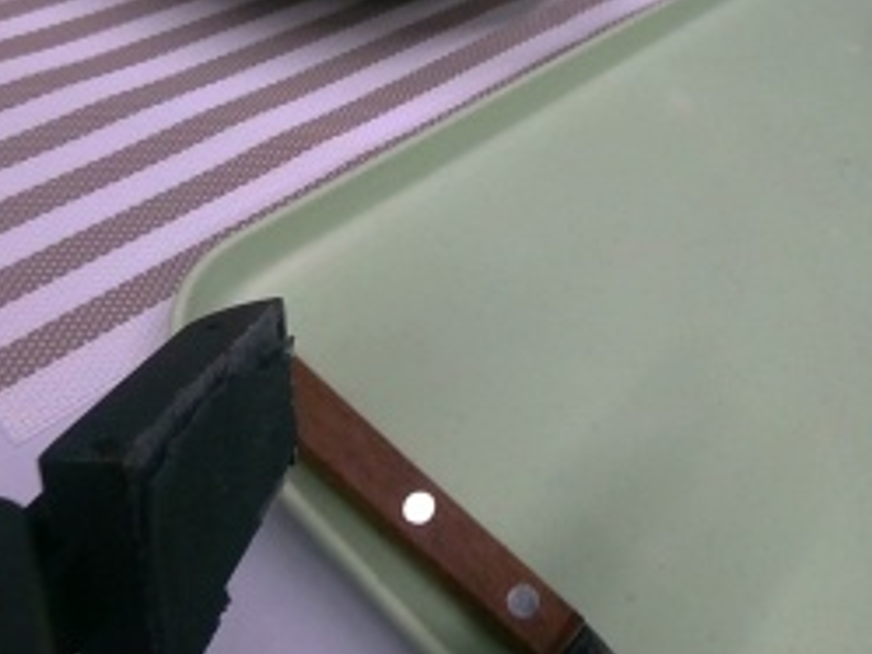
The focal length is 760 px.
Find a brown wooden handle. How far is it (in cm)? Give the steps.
Location: (348, 452)
Endpoints: (400, 539), (442, 493)
Apparent size = √((442 − 400)² + (539 − 493)²) = 62 px
Physical size ≈ 1.3 cm
Depth = focal length × physical size ÷ apparent size = 760 × 1.3 ÷ 62 = 15.9 cm
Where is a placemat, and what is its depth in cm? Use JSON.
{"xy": [75, 92], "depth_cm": 23.6}
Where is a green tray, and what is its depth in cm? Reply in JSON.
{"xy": [597, 285], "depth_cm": 21.4}
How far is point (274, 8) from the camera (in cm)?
27.8
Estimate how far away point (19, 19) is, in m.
0.254
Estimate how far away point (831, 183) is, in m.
0.257
